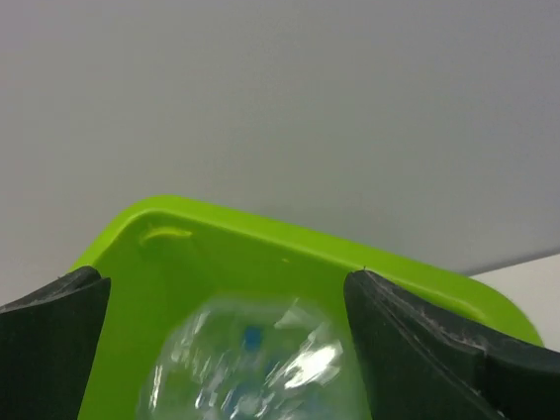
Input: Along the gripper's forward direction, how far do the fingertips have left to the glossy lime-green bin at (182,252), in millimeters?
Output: Estimated 132 millimeters.
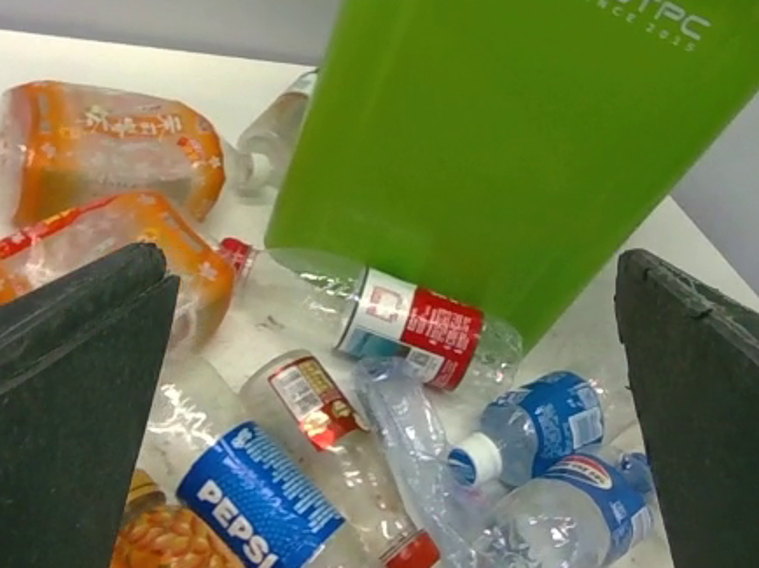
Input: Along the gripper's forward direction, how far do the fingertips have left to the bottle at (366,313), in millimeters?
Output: Estimated 174 millimeters.
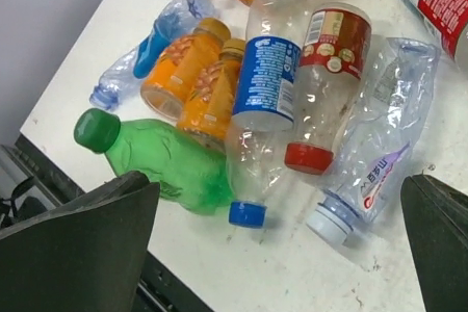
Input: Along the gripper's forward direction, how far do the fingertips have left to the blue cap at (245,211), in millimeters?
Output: Estimated 103 millimeters.
